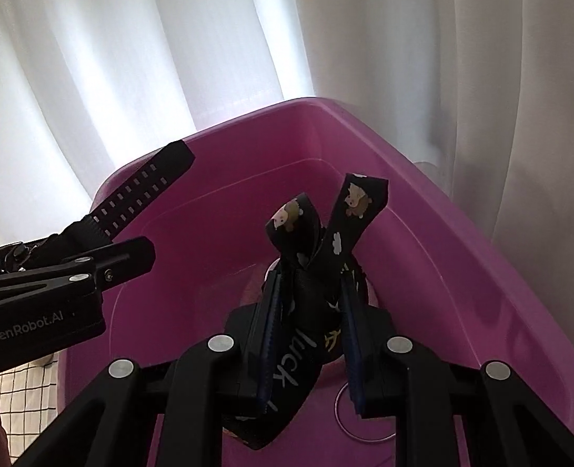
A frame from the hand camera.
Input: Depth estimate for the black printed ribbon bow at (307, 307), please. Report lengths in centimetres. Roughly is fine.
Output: 11 centimetres from the camera.
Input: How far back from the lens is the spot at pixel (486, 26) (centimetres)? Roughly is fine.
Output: Maybe 14 centimetres.
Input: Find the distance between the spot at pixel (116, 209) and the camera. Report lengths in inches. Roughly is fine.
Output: Depth: 7 inches.
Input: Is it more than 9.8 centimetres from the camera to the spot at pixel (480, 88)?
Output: Yes
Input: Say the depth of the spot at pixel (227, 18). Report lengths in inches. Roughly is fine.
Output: It's about 10 inches away.
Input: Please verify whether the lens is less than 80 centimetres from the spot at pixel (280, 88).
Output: Yes
